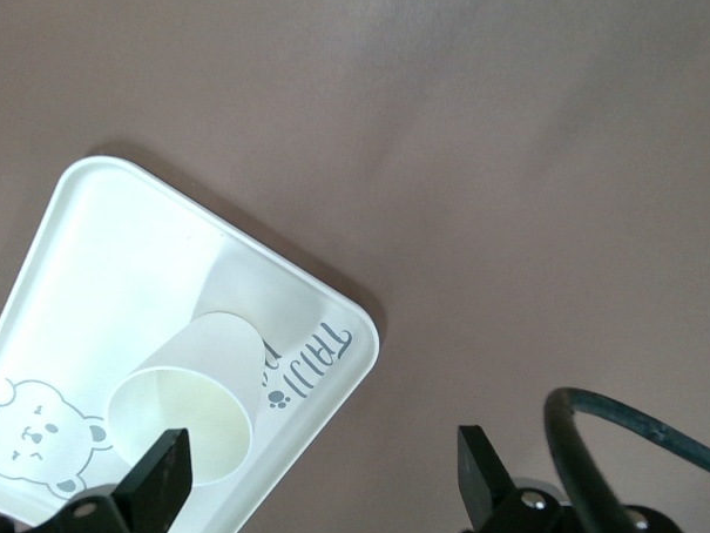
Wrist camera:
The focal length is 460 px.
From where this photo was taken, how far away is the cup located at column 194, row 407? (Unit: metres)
Roughly 0.284 m from the viewpoint.
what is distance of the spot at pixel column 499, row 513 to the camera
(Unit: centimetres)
Somewhere near 10.0 cm.
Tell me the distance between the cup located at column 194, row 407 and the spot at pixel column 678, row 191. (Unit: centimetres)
About 32.1 cm.
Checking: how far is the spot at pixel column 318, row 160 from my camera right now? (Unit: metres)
That's 0.266 m.
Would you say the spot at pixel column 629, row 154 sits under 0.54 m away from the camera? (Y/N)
Y
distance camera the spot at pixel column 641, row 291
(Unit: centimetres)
I'd estimate 28.7 cm.
